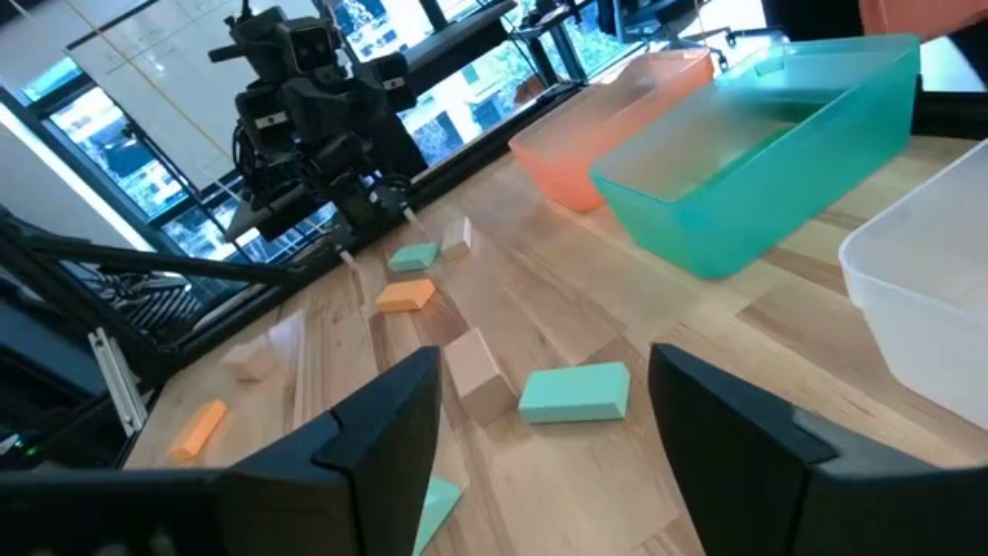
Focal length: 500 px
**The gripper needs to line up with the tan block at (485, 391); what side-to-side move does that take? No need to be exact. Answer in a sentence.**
The sideways correction needed to align the end effector with the tan block at (485, 391) is 1 inch to the left.

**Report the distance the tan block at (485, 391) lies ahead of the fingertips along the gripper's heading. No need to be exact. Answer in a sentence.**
In the gripper's forward direction, the gap from the tips to the tan block at (485, 391) measures 7 inches.

